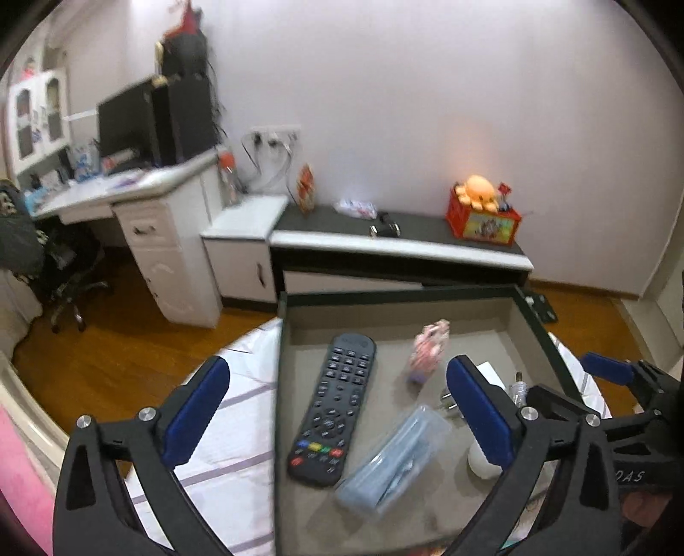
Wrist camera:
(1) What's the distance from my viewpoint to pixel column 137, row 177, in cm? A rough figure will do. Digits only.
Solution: 79
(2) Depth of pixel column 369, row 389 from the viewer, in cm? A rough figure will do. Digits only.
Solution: 24
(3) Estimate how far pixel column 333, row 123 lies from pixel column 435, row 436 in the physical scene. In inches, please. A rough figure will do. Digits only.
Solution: 47
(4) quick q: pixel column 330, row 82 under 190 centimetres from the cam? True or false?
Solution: True
